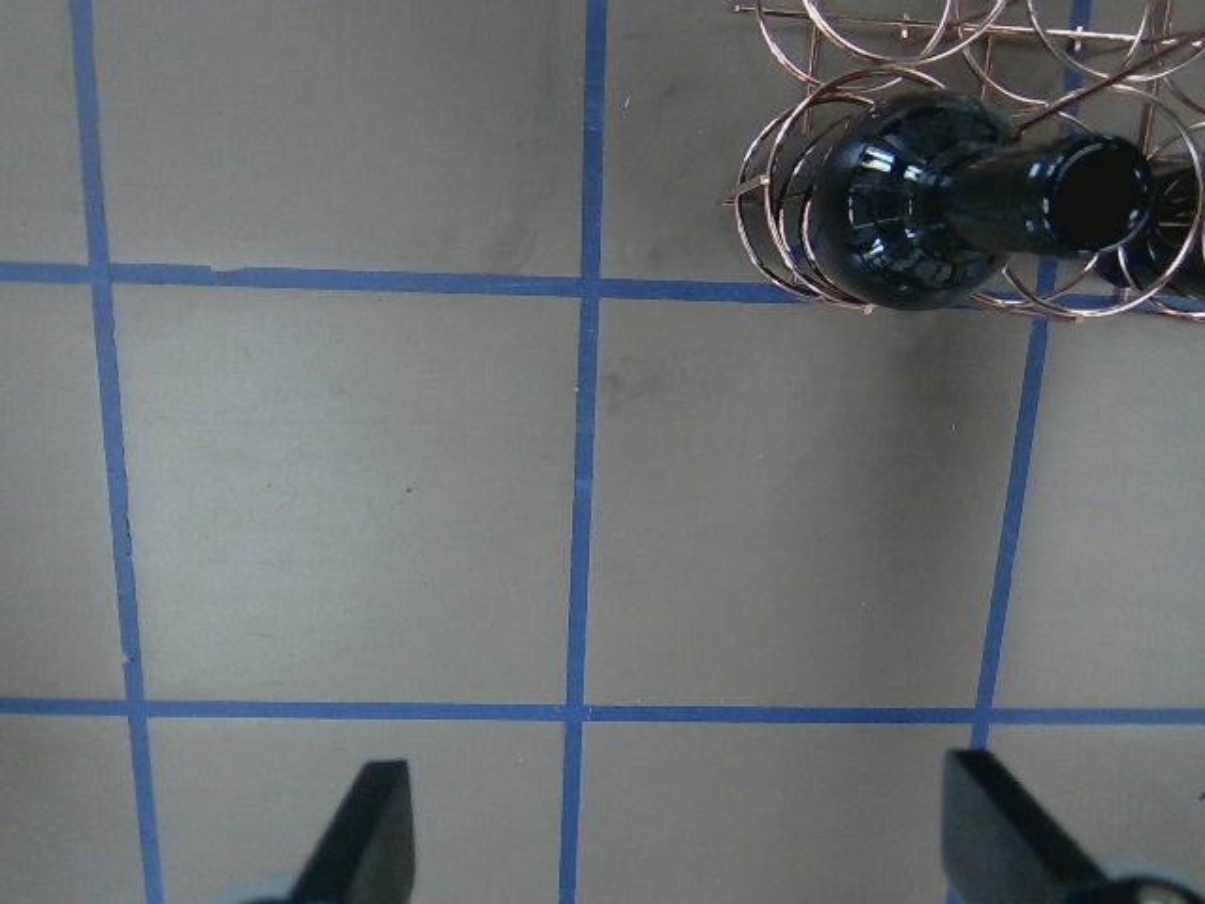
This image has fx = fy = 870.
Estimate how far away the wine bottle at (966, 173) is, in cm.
27.8
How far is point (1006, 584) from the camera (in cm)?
48.9
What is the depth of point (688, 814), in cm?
51.3
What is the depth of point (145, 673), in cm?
48.0
